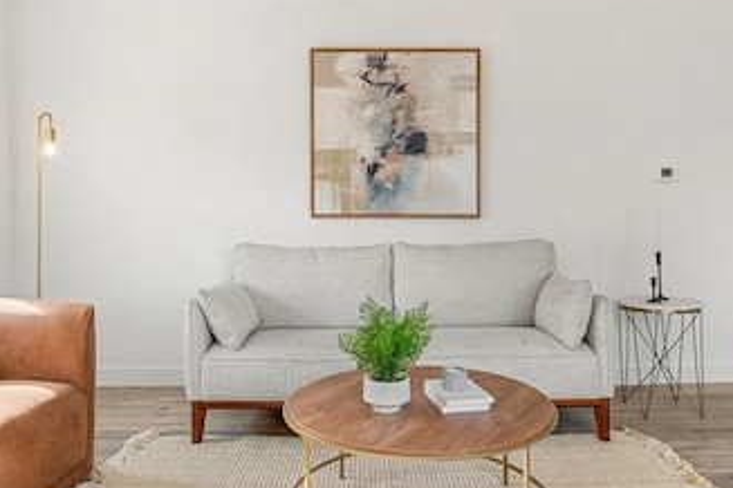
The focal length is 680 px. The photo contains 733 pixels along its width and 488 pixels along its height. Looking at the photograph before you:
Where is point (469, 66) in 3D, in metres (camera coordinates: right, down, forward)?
(0.64, -1.11, 4.11)

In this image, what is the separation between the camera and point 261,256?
3924 mm

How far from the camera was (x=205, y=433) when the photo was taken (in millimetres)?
3427

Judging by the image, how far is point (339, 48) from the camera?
4142 mm

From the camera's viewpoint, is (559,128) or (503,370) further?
(559,128)

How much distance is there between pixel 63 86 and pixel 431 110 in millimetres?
2287

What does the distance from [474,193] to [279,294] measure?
1.34 m

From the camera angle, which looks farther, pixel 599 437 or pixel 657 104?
pixel 657 104

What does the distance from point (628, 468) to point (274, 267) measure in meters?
2.07

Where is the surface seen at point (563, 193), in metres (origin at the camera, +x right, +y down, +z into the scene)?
(1.24, -0.33, 4.19)

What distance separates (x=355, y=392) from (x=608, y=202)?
8.07 feet

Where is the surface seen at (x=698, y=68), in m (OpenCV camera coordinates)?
(2.08, -1.11, 4.10)

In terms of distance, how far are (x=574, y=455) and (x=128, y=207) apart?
9.65ft

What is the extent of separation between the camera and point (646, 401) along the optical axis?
3.88 meters

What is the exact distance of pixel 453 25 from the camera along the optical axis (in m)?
4.12

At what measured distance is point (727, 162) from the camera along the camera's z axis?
4154 mm

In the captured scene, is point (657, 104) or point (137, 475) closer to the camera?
point (137, 475)

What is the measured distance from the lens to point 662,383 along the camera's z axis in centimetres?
425

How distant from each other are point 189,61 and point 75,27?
74 centimetres

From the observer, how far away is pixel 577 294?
3.34m

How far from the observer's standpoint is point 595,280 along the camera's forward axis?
13.8ft
